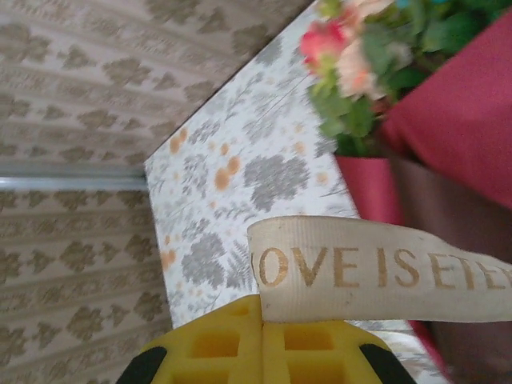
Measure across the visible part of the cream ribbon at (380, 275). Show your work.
Real size ≈ 2.2 cm
Endpoints: (380, 223), (380, 318)
Size in pixels = 318 − 223 = 95 px
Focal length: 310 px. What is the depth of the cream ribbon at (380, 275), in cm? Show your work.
Depth = focal length × real size ÷ size in pixels = 310 × 2.2 ÷ 95 = 7.2 cm
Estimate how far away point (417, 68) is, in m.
0.301
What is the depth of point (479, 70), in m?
0.220
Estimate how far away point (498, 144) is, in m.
0.219
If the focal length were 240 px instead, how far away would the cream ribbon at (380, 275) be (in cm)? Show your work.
Depth = focal length × real size ÷ size in pixels = 240 × 2.2 ÷ 95 = 5.6 cm
